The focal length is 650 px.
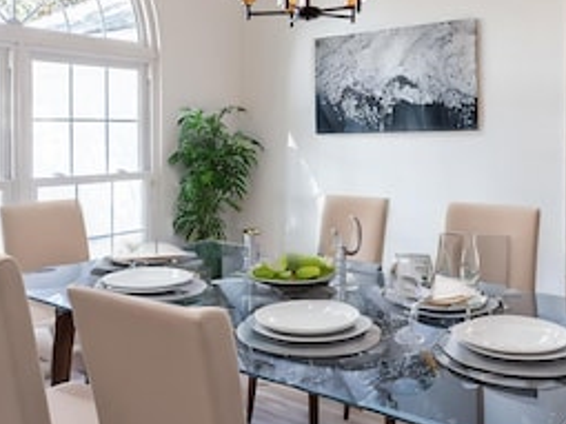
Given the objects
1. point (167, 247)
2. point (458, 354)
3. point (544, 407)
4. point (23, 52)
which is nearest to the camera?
point (544, 407)

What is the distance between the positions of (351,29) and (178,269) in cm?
247

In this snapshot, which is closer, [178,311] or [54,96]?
[178,311]

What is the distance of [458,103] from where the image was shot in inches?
150

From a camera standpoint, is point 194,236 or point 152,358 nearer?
point 152,358

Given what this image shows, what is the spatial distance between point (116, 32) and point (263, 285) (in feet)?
8.13

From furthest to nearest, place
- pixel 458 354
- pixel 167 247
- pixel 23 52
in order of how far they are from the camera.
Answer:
pixel 23 52, pixel 167 247, pixel 458 354

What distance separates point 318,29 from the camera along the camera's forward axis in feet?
14.3

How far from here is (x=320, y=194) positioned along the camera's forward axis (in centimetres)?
448

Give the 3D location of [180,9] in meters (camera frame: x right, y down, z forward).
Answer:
(-0.70, -1.39, 4.33)

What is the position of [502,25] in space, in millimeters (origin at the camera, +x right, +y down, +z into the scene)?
(1249, -1072, 3652)

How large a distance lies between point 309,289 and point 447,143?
206 centimetres

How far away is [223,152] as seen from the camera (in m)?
4.37

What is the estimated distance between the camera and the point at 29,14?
3549 mm

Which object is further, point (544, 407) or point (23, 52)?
point (23, 52)

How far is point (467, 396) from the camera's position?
1380 millimetres

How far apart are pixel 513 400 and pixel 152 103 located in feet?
11.1

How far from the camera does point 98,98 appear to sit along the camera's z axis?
4.01 meters

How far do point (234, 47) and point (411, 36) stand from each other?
4.69 ft

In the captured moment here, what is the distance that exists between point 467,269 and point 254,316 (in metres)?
0.61

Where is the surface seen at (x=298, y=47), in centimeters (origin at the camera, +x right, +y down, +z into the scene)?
(11, -116, 449)

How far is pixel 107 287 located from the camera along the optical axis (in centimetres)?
211

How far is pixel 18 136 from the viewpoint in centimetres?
354
